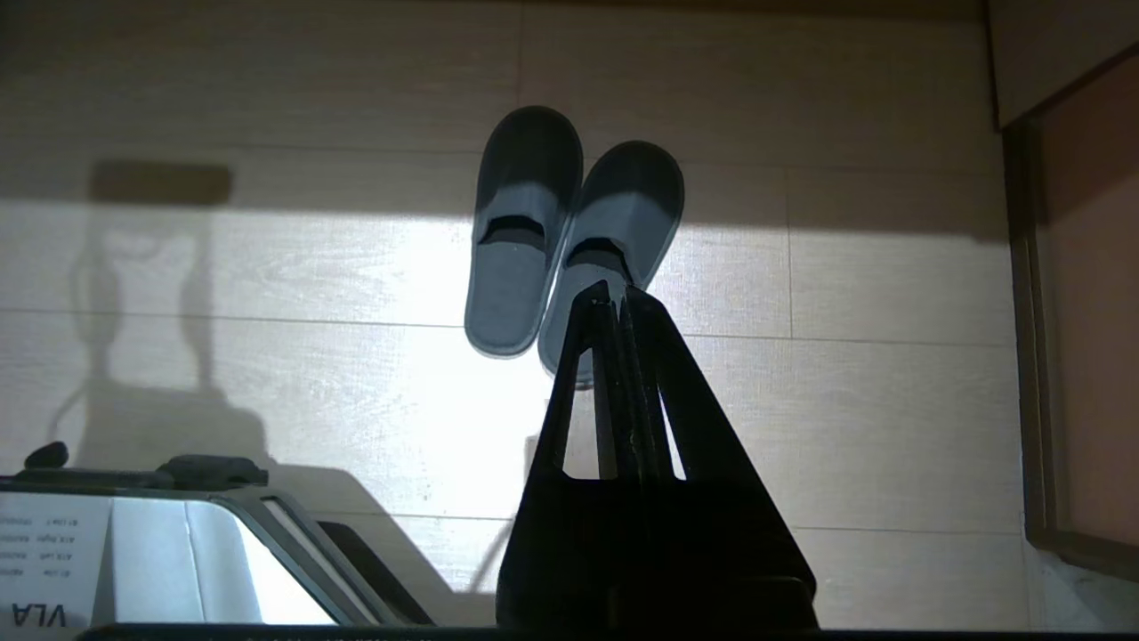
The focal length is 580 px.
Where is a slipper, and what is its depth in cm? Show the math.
Position in the image: (531, 157)
Edges: (485, 353), (546, 107)
Size in the image = √((546 − 485)² + (353 − 107)²) = 253 px
Physical size ≈ 27.3 cm
Distance = focal length × physical size / size in the image = 580 × 27.3 / 253 = 62.6 cm
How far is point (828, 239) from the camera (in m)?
0.641
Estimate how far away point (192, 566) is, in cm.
34.6
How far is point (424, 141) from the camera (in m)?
0.648
